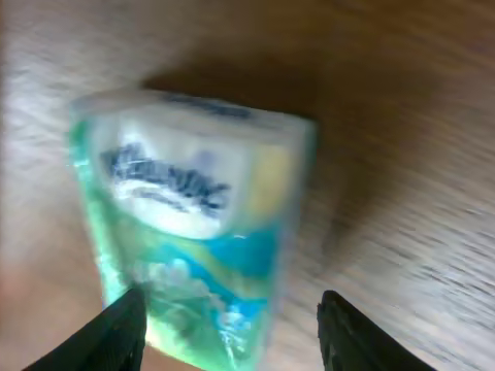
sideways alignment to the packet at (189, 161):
left by 0.9cm
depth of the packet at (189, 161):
7.1cm
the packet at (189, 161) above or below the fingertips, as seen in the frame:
above
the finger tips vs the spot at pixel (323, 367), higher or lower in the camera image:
higher
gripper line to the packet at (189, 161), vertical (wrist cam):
up by 4.6cm
